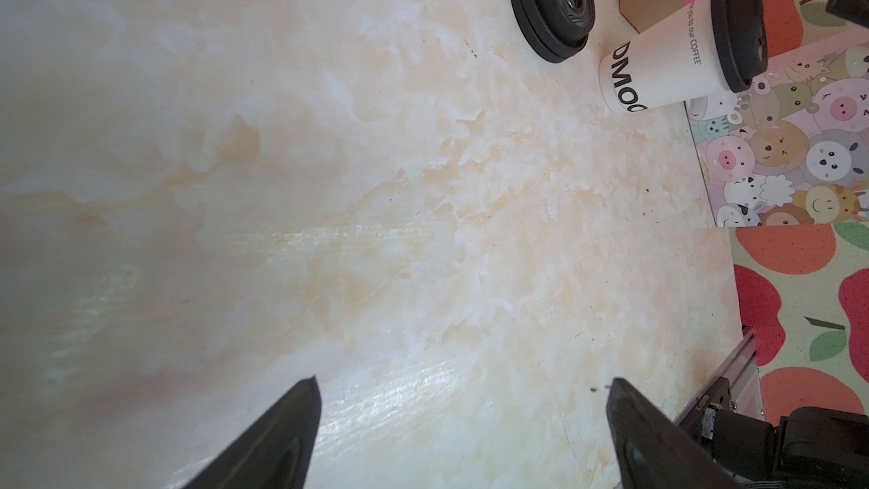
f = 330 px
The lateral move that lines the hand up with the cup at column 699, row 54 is 202 mm to the right.
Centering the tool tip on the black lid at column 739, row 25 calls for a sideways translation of 219 mm to the right.
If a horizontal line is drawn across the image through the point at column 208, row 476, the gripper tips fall above it.
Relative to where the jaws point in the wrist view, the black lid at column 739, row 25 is 90 mm up.
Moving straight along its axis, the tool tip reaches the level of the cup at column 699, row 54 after 232 mm.
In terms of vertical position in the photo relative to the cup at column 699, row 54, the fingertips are further down.
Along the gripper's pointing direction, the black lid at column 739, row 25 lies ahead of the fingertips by 222 mm.
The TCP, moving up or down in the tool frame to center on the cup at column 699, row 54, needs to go 70 mm up.
